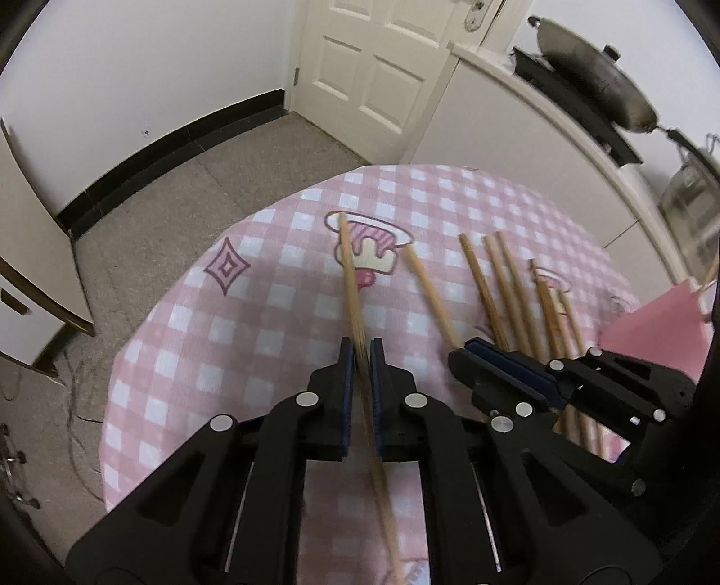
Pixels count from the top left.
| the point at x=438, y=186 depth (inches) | 8 |
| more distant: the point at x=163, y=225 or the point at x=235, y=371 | point at x=163, y=225 |
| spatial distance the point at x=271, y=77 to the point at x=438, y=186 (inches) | 57 |
